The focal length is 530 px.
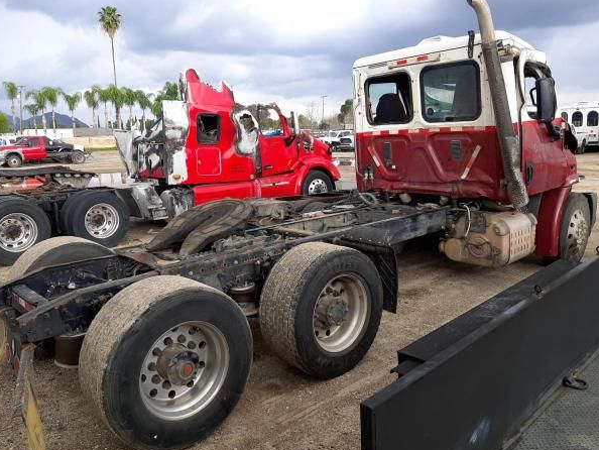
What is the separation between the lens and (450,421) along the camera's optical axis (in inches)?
85.2

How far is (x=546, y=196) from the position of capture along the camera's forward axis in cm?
621

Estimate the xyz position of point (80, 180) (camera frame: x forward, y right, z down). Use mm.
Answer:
(10431, -4332, -887)

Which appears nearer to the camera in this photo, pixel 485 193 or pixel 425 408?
pixel 425 408

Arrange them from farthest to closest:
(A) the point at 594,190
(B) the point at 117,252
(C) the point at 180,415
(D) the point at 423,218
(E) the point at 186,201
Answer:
1. (A) the point at 594,190
2. (E) the point at 186,201
3. (D) the point at 423,218
4. (B) the point at 117,252
5. (C) the point at 180,415

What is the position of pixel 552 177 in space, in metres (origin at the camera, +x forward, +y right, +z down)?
(5.93, 2.81, -0.53)

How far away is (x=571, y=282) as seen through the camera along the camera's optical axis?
302 cm

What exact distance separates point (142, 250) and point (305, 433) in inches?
80.9

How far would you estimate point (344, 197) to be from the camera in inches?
266

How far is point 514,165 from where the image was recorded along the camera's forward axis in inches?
204

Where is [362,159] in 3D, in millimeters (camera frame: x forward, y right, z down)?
(6659, 791, -817)

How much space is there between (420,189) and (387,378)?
2876mm

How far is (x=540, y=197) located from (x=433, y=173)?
131 centimetres

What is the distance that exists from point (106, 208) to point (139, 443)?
6.60 metres

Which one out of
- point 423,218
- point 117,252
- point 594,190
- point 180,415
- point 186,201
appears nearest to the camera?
point 180,415

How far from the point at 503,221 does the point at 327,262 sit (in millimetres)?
2735

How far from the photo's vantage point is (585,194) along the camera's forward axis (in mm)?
6606

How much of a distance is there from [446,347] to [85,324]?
2.04 m

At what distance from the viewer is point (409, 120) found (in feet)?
19.7

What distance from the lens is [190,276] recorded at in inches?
137

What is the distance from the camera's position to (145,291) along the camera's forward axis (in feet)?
9.31

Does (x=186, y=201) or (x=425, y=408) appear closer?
(x=425, y=408)

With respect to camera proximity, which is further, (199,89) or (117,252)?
(199,89)
